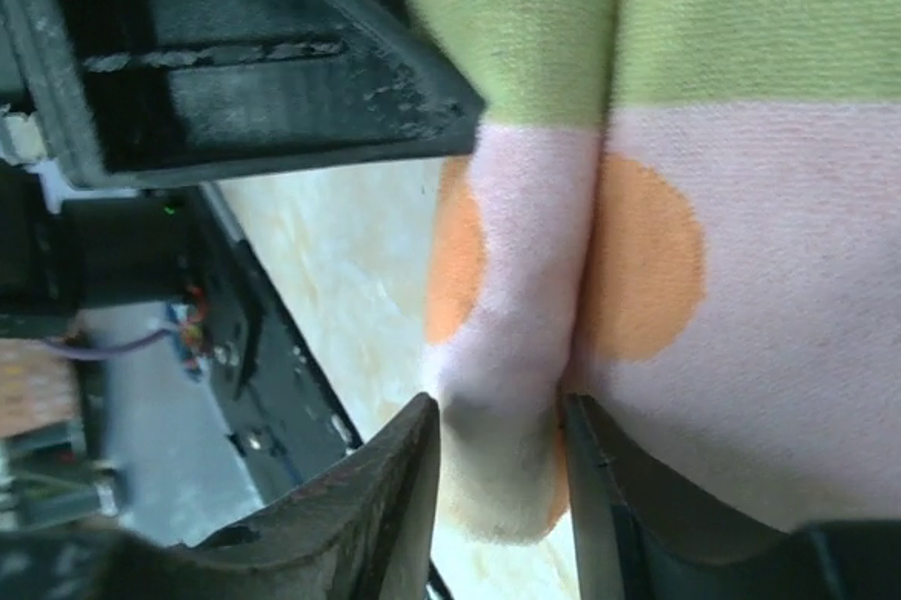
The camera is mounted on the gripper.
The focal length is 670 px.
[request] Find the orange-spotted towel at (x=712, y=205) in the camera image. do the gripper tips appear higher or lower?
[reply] In the camera image, the gripper tips appear lower than the orange-spotted towel at (x=712, y=205).
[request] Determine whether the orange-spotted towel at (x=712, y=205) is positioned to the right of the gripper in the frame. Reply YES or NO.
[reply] YES
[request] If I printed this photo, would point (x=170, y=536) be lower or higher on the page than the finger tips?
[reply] In the photo, point (x=170, y=536) appears lower than the finger tips.
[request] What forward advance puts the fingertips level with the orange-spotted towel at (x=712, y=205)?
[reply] The approach depth from the fingertips to the orange-spotted towel at (x=712, y=205) is about 0.010 metres.
